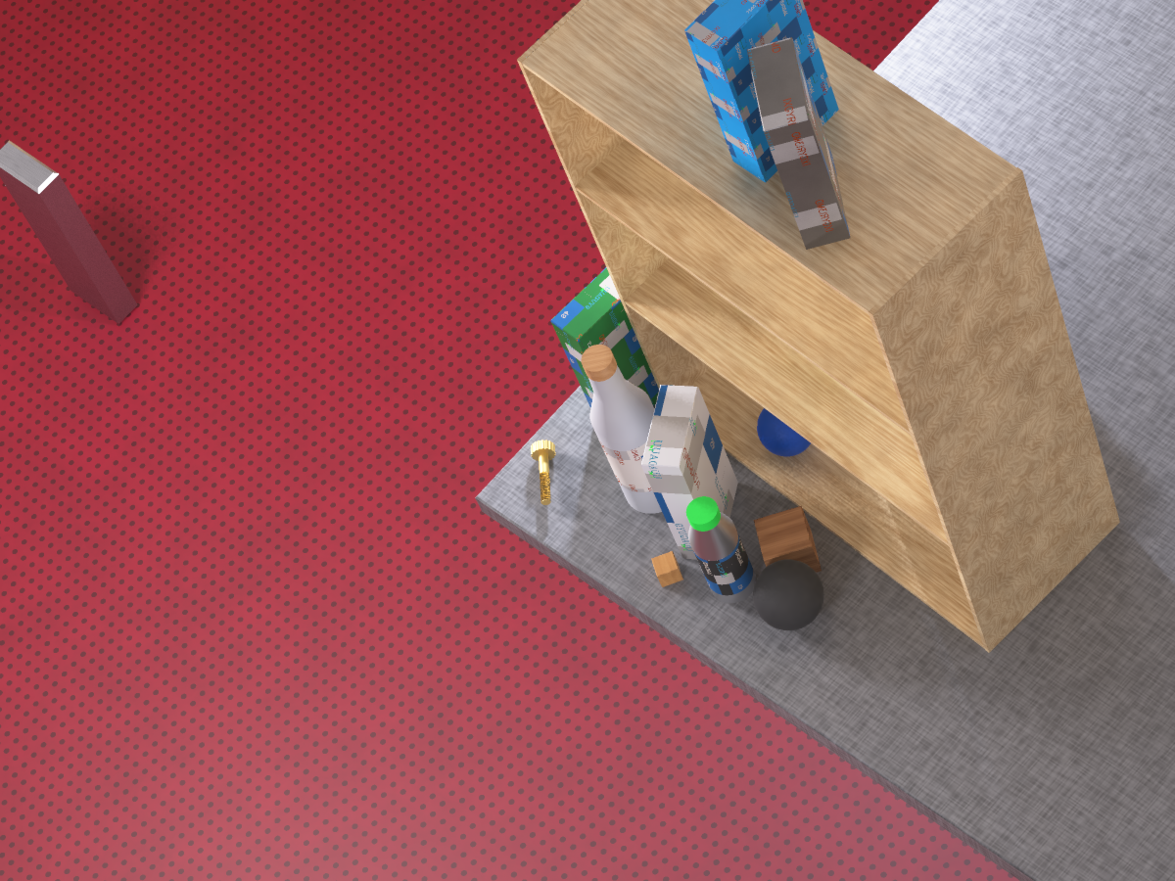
> farther from camera: the bottle at [621, 425] or the point at [183, 264]?
The point at [183, 264]
> farther from camera: the point at [801, 522] or the point at [718, 48]?
The point at [801, 522]
> How much distance separates the camera from the bolt at [543, 455]?
410 cm
> Check whether the distance from the camera to the ball at [788, 594] is below 300 cm. Reply YES or NO.
NO
